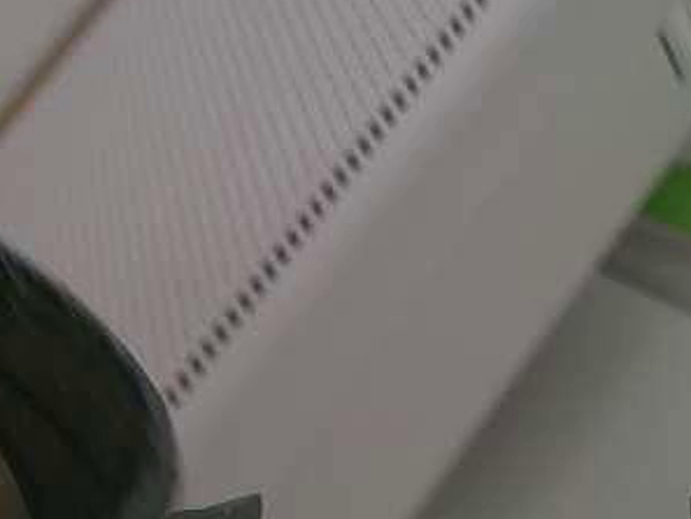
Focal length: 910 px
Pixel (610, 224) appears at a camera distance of 0.814 m.
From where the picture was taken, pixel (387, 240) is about 0.669 m away.
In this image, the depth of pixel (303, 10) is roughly 0.794 m.
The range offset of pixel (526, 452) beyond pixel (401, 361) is 0.281 m.
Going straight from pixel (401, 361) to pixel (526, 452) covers 0.350 m.
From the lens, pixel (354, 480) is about 0.744 m away.
